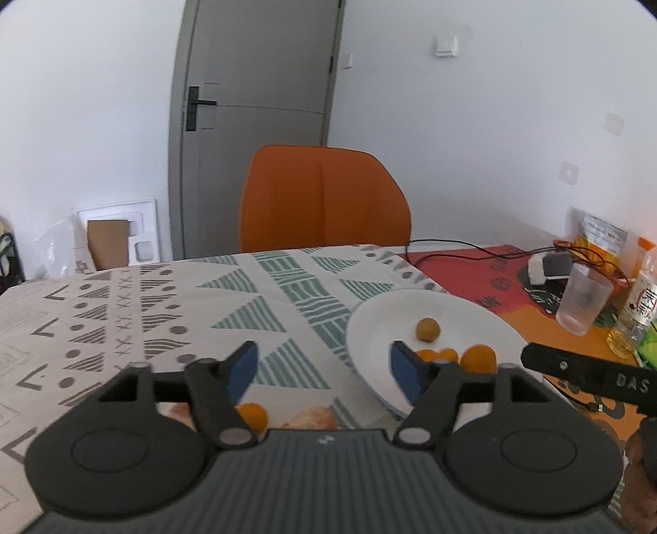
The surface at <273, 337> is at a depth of 30.5 cm.
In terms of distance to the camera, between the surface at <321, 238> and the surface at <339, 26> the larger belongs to the surface at <339, 26>.
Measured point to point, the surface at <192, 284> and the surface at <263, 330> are 13.4 cm apart.
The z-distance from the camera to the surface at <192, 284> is 37.6 cm.
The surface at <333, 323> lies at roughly 34.2 cm from the camera.
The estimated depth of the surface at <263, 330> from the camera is 31.4 cm.
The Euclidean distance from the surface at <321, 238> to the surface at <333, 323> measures 47.9 cm.
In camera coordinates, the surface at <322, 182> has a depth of 78.1 cm.
